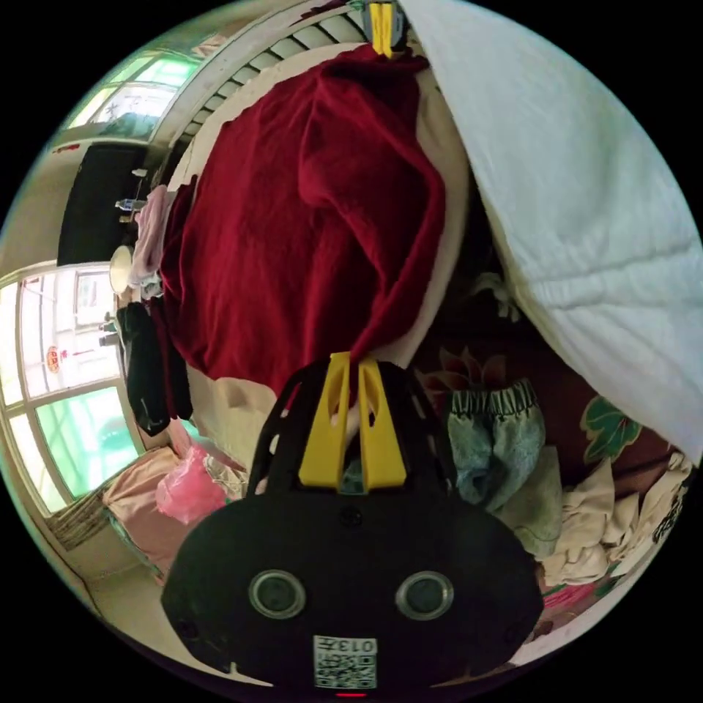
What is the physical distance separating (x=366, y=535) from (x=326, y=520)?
1.1 cm

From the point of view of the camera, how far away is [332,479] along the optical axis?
0.062m

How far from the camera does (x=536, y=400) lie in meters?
0.175

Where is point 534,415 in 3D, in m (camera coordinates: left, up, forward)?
(-0.197, -0.063, 0.169)

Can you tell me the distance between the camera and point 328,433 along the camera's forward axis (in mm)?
77

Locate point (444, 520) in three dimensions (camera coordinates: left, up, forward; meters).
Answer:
(-0.025, -0.045, 0.043)

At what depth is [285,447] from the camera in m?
0.071

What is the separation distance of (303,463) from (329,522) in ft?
0.084

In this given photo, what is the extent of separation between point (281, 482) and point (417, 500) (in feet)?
0.143

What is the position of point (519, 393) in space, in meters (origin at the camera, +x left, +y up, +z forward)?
(-0.183, -0.040, 0.184)

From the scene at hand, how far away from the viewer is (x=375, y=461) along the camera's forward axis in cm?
6.9

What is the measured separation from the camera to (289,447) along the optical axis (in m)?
0.071

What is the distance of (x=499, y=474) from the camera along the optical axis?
0.188 metres

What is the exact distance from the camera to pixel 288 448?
0.070 meters

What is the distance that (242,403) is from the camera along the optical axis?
0.349m
